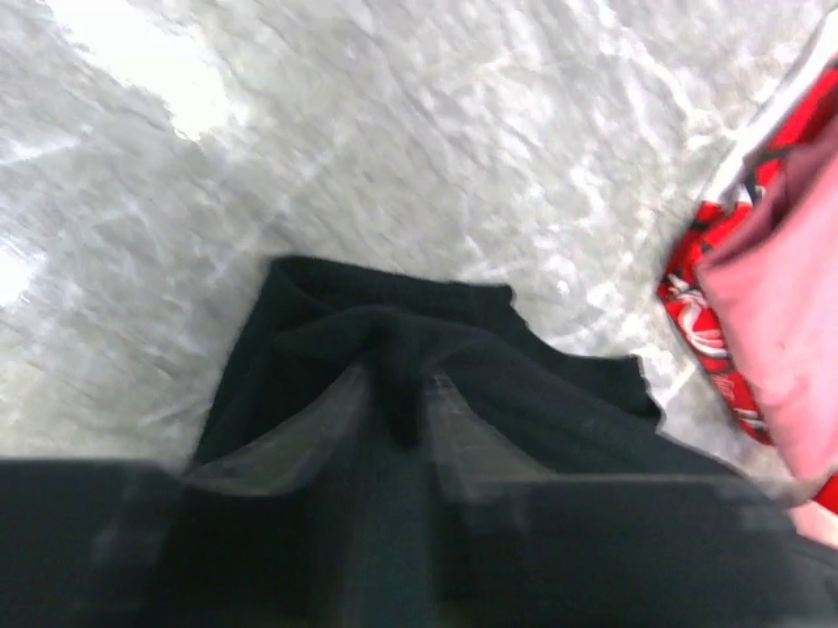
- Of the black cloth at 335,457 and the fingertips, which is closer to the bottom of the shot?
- the black cloth at 335,457
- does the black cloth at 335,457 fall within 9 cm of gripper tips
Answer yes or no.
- yes
